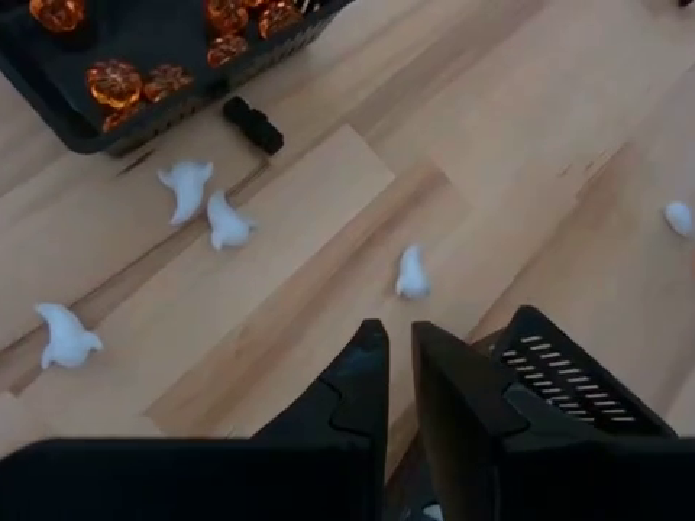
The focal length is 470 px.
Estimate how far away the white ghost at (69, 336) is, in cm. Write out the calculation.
Real span ≈ 2.5 cm
Endpoints: (66, 308), (73, 366)
Span in pixels = √((73 - 66)² + (366 - 308)²) = 58 px
Distance = focal length × real span / span in pixels = 470 × 2.5 / 58 = 20.3 cm
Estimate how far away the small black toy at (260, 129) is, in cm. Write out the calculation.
Real span ≈ 3.6 cm
Endpoints: (228, 101), (280, 147)
Span in pixels = √((280 - 228)² + (147 - 101)²) = 69 px
Distance = focal length × real span / span in pixels = 470 × 3.6 / 69 = 24.5 cm
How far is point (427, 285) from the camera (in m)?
0.262
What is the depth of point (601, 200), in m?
0.317
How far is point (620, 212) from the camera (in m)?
0.321
